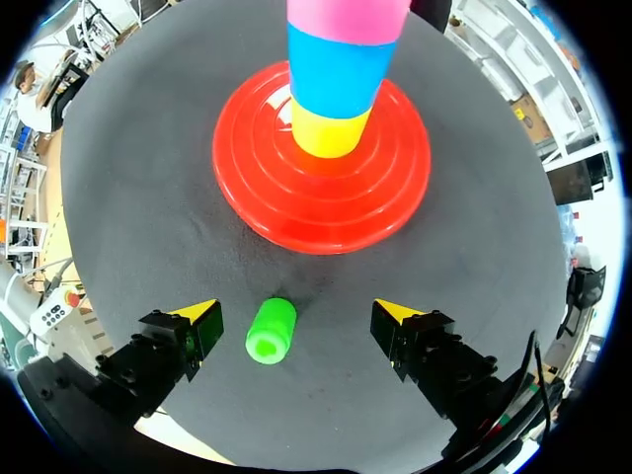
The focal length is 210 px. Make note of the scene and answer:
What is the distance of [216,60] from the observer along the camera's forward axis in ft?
0.533

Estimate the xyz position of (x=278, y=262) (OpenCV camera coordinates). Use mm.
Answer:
(-18, 23, 150)

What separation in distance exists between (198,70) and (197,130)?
3.69 inches

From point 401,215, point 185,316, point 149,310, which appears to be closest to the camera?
point 185,316

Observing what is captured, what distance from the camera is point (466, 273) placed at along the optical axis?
0.147 meters

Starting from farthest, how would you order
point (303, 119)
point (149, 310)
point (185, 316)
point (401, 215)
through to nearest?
point (149, 310), point (401, 215), point (303, 119), point (185, 316)

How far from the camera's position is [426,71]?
158mm

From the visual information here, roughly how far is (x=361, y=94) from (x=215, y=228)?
0.135 metres

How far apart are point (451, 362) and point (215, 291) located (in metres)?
0.158

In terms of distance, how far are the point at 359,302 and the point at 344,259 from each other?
3.6 cm

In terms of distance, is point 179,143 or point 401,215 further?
point 179,143

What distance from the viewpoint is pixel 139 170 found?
0.517 feet

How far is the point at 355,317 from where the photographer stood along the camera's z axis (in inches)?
5.79

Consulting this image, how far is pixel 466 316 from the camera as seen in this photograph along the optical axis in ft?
0.472

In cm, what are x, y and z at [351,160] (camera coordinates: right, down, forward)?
(3.1, -4.6, 13.0)

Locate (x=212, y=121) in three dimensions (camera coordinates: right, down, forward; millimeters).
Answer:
(-82, -98, 158)

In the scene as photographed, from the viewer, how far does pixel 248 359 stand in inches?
5.78

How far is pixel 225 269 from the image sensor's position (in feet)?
0.496

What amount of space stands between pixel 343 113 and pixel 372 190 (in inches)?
2.26

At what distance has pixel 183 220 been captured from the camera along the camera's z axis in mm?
154

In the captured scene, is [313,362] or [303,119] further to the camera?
[313,362]
